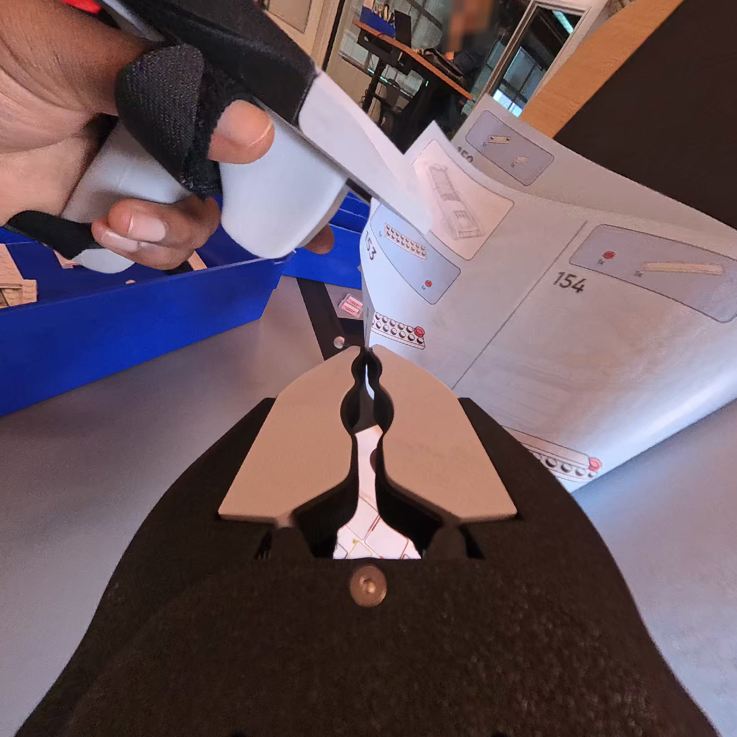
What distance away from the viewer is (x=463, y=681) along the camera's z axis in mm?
40

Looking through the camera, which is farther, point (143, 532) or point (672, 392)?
point (672, 392)

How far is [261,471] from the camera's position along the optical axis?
0.073 m

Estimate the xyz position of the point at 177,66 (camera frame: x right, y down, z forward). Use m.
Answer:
(-0.048, -0.076, 0.078)

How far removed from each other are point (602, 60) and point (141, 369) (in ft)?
1.260

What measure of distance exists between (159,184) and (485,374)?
6.63 inches

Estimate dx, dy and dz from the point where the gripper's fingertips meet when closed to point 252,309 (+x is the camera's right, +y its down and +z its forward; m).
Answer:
(-0.133, -0.059, 0.209)

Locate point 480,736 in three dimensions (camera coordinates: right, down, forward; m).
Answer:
(0.013, 0.043, 0.036)

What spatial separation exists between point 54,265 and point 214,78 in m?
0.358

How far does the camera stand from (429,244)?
0.160 m

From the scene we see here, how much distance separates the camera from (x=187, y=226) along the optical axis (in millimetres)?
138

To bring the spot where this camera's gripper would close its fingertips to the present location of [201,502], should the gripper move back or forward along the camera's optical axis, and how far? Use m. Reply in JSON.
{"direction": "back", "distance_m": 0.078}

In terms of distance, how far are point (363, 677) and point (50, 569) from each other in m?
0.244

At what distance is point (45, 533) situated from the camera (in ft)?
0.618

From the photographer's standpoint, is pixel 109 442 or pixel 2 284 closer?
pixel 109 442

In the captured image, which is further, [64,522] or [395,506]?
[64,522]

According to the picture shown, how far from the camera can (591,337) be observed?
0.134m

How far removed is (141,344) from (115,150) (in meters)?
0.188

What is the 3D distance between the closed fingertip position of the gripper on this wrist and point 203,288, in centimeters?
19.6

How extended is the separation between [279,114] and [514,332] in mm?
127

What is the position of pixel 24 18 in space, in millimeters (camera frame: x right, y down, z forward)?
(-91, -92, 82)

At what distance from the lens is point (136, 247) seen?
13.3 cm

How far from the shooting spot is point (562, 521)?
0.062 m

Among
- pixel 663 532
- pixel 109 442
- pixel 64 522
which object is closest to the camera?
pixel 663 532

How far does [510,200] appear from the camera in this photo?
0.162 metres

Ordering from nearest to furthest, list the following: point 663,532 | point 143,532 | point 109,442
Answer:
point 143,532, point 663,532, point 109,442

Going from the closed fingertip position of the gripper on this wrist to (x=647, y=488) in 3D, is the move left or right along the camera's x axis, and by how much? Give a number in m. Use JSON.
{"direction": "right", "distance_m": 0.105}
